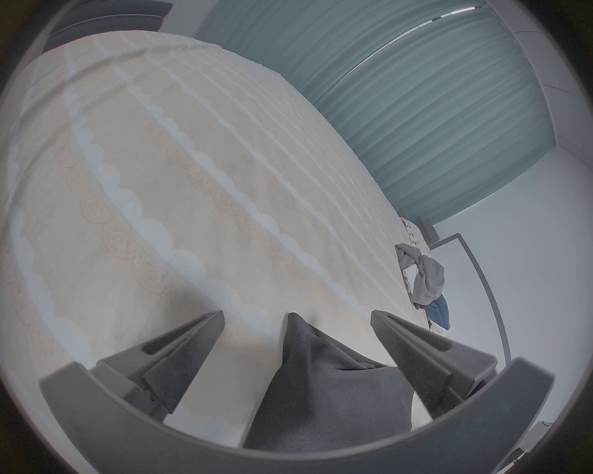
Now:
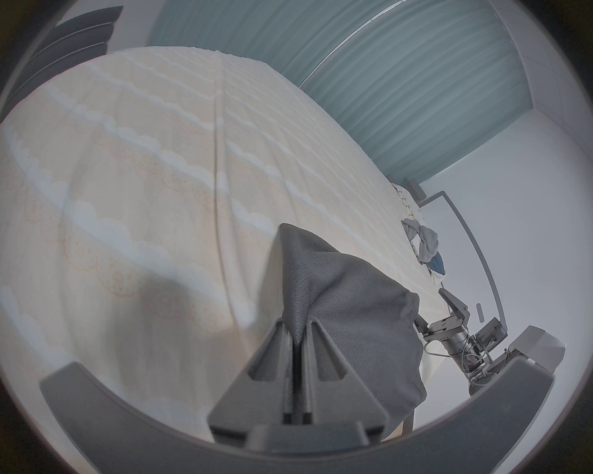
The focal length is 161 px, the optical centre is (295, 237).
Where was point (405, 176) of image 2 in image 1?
[419, 215]
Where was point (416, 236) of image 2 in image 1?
[412, 266]
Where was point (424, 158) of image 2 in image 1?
[440, 195]
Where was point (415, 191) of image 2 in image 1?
[428, 232]
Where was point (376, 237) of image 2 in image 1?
[287, 201]
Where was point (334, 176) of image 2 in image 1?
[248, 118]
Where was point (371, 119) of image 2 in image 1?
[385, 144]
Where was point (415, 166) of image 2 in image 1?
[430, 204]
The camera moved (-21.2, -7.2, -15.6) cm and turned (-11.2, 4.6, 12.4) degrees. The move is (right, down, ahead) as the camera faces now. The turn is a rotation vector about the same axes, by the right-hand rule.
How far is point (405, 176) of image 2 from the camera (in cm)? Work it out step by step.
Match in image 1: (419, 215)
Lens distortion: too large to triangulate
Depth ≈ 160.6 cm
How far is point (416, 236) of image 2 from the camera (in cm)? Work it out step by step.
Match in image 1: (412, 266)
Lens distortion: too large to triangulate
Depth ≈ 63.6 cm
